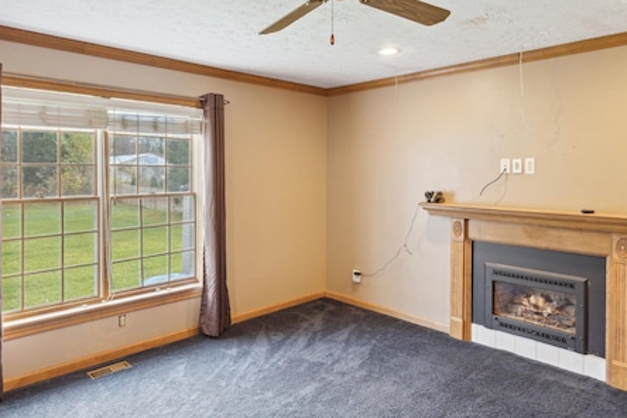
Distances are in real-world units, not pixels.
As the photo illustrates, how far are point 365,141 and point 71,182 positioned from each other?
279cm

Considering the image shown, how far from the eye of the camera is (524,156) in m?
3.58

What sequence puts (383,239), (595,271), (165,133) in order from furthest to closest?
1. (383,239)
2. (165,133)
3. (595,271)

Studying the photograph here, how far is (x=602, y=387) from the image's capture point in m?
3.16

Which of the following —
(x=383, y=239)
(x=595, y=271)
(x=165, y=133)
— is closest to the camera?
(x=595, y=271)

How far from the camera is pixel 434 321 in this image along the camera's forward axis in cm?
427

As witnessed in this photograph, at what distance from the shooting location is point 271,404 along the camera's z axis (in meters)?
2.97

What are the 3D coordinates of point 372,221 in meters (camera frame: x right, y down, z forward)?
(0.62, 0.12, 4.75)

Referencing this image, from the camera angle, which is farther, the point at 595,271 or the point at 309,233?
the point at 309,233

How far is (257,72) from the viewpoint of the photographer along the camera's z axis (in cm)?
418

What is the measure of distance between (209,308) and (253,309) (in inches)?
25.4

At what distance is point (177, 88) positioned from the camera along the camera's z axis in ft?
12.5

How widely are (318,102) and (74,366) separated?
3364 millimetres

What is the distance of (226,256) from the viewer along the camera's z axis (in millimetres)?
4258

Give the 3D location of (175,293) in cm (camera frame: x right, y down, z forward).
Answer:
(-120, 72, 398)

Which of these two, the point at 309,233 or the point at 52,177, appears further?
the point at 309,233

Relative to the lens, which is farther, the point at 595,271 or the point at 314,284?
the point at 314,284

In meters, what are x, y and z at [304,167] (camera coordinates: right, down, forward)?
(-0.10, -0.46, 4.90)

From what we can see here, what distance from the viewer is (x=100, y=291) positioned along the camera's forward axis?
3618mm

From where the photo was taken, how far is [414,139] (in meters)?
4.30

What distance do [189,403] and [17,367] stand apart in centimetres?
125

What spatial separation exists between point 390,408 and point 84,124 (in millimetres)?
2913

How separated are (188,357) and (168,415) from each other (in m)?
0.82
